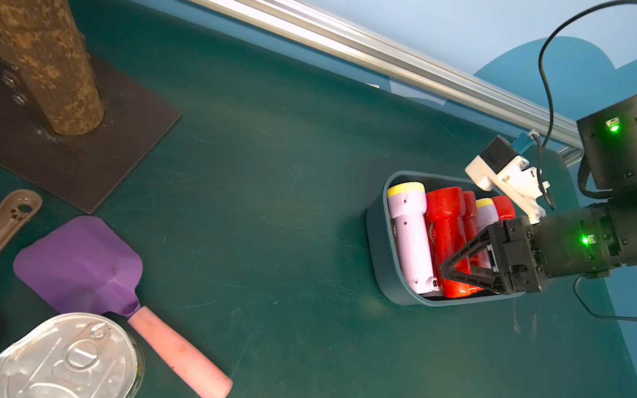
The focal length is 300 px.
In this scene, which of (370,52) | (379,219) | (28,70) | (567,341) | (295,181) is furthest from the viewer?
(567,341)

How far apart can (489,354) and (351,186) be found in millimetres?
304

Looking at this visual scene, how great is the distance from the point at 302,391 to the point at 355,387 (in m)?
0.06

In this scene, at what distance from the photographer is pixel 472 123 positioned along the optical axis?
0.60 meters

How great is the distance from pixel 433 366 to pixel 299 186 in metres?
0.28

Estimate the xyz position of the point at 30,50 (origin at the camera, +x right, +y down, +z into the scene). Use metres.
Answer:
(-0.196, -0.094, 0.235)

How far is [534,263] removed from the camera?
9.92 inches

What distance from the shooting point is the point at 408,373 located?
349 mm

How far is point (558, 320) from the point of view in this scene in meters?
0.49

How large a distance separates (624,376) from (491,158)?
570 millimetres

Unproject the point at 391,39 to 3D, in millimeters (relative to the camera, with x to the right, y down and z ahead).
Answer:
(115, -227, 485)

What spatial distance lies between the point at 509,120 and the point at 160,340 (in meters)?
0.65

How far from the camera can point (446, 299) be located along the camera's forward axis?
33.5 cm

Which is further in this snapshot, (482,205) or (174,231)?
(482,205)

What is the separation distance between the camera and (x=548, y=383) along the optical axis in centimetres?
42.6

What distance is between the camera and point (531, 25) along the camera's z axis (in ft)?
1.56

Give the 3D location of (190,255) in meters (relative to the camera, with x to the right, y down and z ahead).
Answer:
(-0.128, 0.055, 0.314)

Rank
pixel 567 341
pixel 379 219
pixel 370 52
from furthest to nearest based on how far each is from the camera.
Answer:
pixel 567 341
pixel 370 52
pixel 379 219

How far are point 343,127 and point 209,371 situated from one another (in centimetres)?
34.0

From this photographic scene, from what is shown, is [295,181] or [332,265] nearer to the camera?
[332,265]

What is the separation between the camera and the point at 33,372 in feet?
0.65

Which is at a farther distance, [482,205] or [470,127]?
[470,127]

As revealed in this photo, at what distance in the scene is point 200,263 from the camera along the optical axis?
31.3 cm
